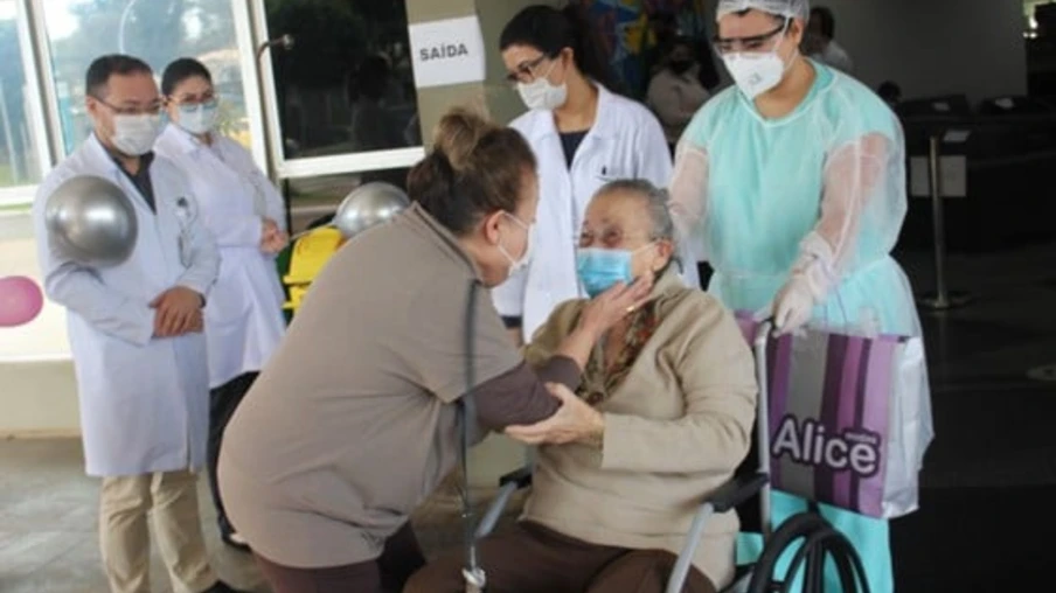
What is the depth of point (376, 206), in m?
3.58
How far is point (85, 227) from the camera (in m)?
2.87
